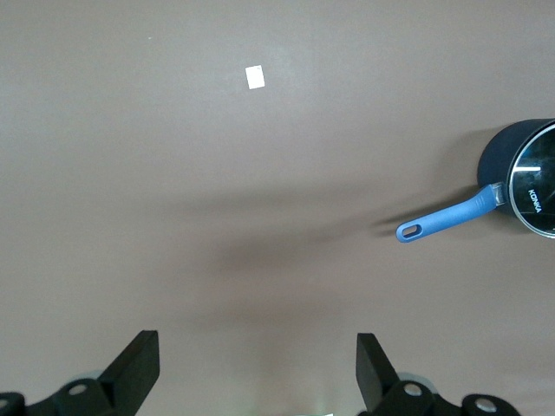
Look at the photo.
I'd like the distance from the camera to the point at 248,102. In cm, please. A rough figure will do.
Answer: 51 centimeters.
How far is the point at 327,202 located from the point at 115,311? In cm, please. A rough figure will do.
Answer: 42 centimeters.
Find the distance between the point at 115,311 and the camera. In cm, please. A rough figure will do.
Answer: 60 centimeters.
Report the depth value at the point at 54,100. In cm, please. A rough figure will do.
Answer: 51 centimeters.
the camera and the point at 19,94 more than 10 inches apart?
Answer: Yep.
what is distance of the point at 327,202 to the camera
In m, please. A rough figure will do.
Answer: 0.56 meters.
